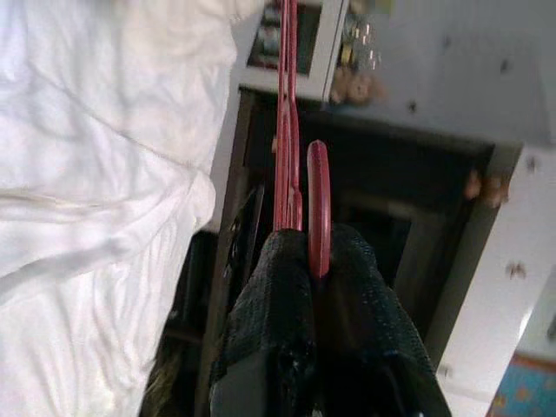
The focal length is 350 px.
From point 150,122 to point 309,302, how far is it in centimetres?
37.7

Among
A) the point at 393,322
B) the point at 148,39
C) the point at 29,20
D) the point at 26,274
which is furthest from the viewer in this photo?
the point at 148,39

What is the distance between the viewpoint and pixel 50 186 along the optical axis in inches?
10.28

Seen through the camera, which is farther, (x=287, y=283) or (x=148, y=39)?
(x=148, y=39)

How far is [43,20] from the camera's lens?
239 mm

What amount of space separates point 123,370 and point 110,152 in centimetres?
35.9

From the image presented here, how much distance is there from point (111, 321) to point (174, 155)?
0.228 metres

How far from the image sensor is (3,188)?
227 millimetres

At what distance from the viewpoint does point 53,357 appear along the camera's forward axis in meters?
0.353

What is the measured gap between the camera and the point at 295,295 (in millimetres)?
64

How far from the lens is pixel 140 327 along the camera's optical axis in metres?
0.550

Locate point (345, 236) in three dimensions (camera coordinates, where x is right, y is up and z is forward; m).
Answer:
(0.015, -0.007, 0.078)

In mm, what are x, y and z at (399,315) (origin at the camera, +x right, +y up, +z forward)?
(22, -20, 63)

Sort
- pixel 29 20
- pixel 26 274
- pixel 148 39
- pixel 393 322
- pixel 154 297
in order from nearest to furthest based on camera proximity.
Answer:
pixel 393 322 < pixel 29 20 < pixel 26 274 < pixel 148 39 < pixel 154 297

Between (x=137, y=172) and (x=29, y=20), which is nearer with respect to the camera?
(x=29, y=20)

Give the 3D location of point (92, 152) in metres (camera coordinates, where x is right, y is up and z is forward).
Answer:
(-0.158, 0.044, 0.296)

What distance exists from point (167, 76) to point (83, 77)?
0.450 ft

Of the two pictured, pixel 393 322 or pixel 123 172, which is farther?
pixel 123 172

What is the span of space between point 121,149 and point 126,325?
0.926ft

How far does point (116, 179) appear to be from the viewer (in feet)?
1.117

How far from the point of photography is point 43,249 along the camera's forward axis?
0.300 meters

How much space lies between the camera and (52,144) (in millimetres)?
251

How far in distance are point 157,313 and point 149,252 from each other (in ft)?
0.504
